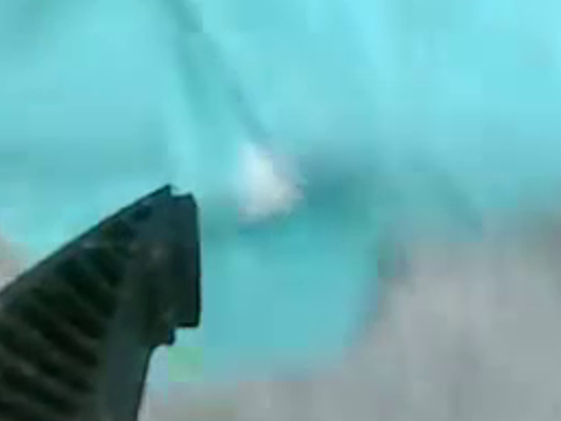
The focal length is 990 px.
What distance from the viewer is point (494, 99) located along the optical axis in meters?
0.196

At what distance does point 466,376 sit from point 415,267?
0.099ft

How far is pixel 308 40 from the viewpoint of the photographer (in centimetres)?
18.6

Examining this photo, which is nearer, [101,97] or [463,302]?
[101,97]

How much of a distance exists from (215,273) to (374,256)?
34mm

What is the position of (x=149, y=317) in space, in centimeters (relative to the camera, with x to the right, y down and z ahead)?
(-1.6, 1.3, 11.9)

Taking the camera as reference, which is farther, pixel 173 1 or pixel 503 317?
pixel 503 317

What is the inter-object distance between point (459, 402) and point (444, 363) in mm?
11

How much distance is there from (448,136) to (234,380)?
0.242 feet

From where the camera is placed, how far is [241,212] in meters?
0.204

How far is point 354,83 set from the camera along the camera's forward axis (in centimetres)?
19.1

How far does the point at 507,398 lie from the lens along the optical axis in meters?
0.229

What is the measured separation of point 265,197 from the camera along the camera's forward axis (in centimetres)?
20.2

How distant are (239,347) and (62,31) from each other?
81mm

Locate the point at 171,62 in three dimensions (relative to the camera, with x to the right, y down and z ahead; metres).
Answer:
(-0.021, -0.028, 0.184)

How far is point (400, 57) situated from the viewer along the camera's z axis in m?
0.190

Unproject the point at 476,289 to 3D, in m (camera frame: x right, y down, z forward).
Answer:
(0.042, 0.016, 0.216)

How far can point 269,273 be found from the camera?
0.704 feet

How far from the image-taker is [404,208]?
20.7 cm

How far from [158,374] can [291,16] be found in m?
0.088
